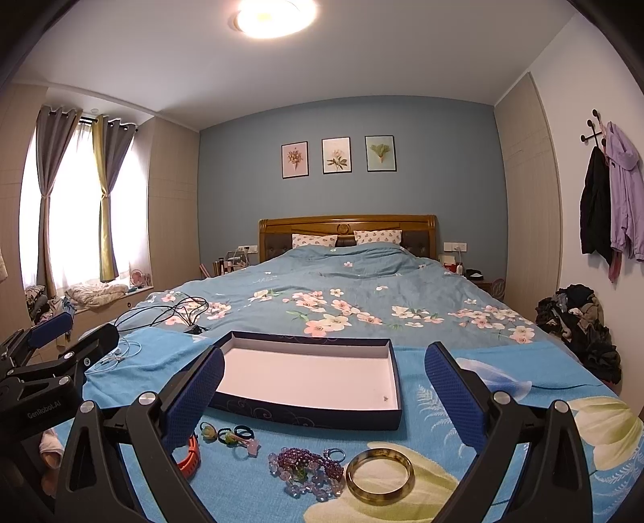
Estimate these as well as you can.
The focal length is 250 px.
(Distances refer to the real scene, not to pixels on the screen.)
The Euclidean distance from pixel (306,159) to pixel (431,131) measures 4.5 feet.
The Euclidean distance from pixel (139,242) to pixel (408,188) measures 9.3 feet.
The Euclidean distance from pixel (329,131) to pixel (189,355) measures 8.3 feet.
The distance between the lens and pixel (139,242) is 6.8 feet.
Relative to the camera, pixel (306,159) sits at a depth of 7.8 feet.
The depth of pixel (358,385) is 1.1 feet.
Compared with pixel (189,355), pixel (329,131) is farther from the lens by 6.2 feet.
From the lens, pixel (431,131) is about 6.7 feet away.
